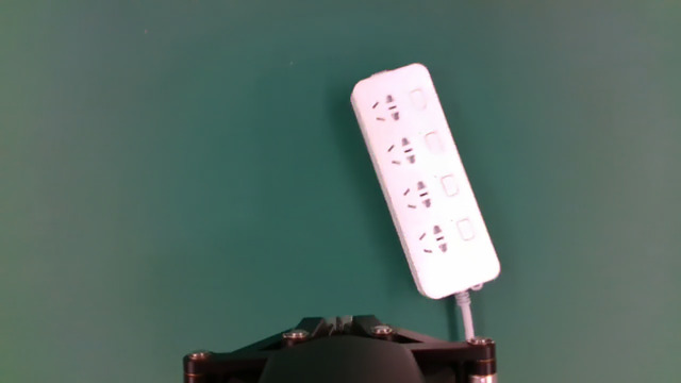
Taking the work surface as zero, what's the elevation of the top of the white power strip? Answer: 28 millimetres
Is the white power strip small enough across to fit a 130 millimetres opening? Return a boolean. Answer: true
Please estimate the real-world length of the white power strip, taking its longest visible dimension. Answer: 208 millimetres
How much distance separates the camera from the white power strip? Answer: 429 millimetres
